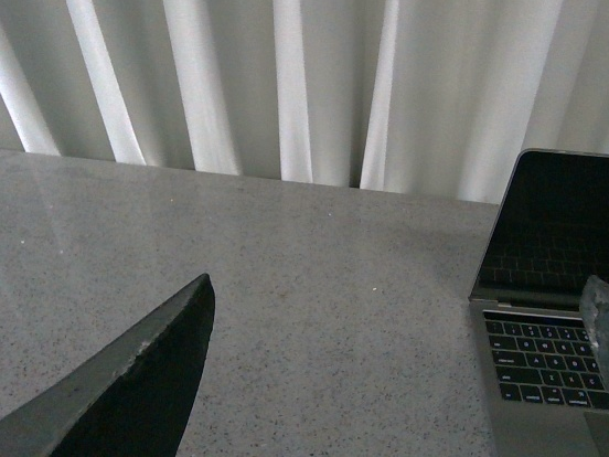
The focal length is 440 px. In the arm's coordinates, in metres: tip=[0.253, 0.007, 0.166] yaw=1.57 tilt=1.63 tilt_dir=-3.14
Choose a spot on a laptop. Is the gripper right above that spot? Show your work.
Laptop: at (535, 362)
Spot straight below the gripper: below the picture
Offset right in the picture ≈ 0.177 m
Offset up in the picture ≈ 0.227 m
Picture right, in the arm's axes = (cos(yaw), sin(yaw)) = (cos(1.57), sin(1.57)) = (0.001, 1.000)
Picture up, in the arm's axes = (-sin(yaw), cos(yaw)) = (-1.000, 0.001)
Move = offset right × picture right + offset up × picture up = 0.177 × (0.001, 1.000) + 0.227 × (-1.000, 0.001) = (-0.227, 0.177) m
New position = tip + move = (0.253, 0.007) + (-0.227, 0.177) = (0.026, 0.184) m
Length of the move = √((-0.227)² + 0.177²) = 0.288 m
Lined up (within 0.02 m)? 0.288 ≥ 0.02, so no
